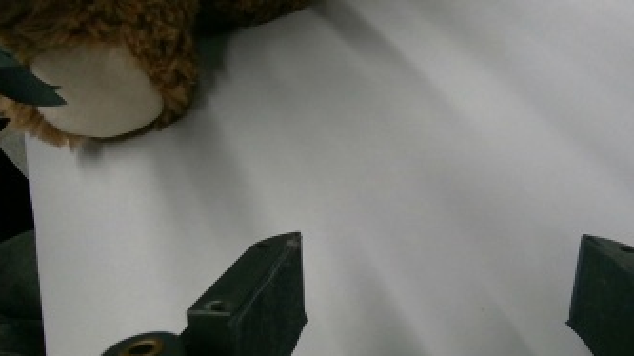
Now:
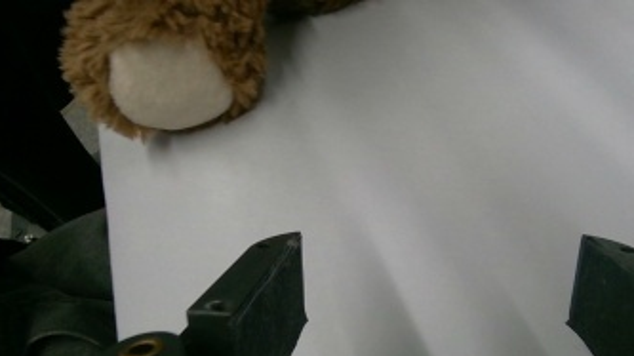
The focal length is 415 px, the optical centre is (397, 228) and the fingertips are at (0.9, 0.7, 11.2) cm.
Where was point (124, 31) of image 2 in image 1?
[43, 38]
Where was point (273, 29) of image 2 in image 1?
[203, 40]
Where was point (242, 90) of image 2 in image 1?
[172, 96]
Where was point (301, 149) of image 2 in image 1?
[251, 154]
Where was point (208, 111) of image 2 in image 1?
[138, 118]
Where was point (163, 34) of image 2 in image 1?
[84, 42]
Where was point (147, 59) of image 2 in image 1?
[70, 67]
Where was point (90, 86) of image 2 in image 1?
[10, 94]
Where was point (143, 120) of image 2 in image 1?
[70, 128]
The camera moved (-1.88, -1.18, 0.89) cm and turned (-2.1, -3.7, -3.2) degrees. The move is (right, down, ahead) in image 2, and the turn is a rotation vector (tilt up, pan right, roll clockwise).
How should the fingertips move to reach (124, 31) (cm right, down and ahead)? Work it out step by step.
Match in image 1: (43, 38)
Lens distortion: small
With the camera's turn undone = (43, 38) rotated by (2.1, 3.7, 3.2) degrees = (92, 11)
Parallax in x = 92 - 124 = -32 px
Pixels from centre = 92 - 397 = -305 px
Depth = (focal length * move right - pixels from centre * move ahead) / parallax = (415 * (-1.88) - (-305) * 0.89) / (-32) = (-780.2 - (-271.45)) / (-32) = -508.75 / (-32) = 15.9 cm
Right of the camera = (x - centre x) * depth / focal length = (124 - 397) * 15.9 / 415 = -10.5 cm
Down from the camera = (y - centre y) * depth / focal length = (31 - 228) * 15.9 / 415 = -7.5 cm
From the fingertips = (right, down, depth) - fingertips = (-10.5, -7.5, 15.9) - (0.9, 0.7, 11.2) = (-11.4, -8.2, 4.7) cm
Would closing now pinch that exact spot? no
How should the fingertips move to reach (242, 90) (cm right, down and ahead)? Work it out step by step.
Match in image 1: (172, 96)
Lens distortion: small
With the camera's turn undone = (172, 96) rotated by (2.1, 3.7, 3.2) degrees = (211, 72)
Parallax in x = 211 - 242 = -31 px
Pixels from centre = 211 - 397 = -186 px
Depth = (focal length * move right - pixels from centre * move ahead) / parallax = (415 * (-1.88) - (-186) * 0.89) / (-31) = (-780.2 - (-165.54)) / (-31) = -614.66 / (-31) = 19.8 cm
Right of the camera = (x - centre x) * depth / focal length = (242 - 397) * 19.8 / 415 = -7.4 cm
Down from the camera = (y - centre y) * depth / focal length = (90 - 228) * 19.8 / 415 = -6.6 cm
From the fingertips = (right, down, depth) - fingertips = (-7.4, -6.6, 19.8) - (0.9, 0.7, 11.2) = (-8.3, -7.3, 8.6) cm
Would closing now pinch that exact spot? no
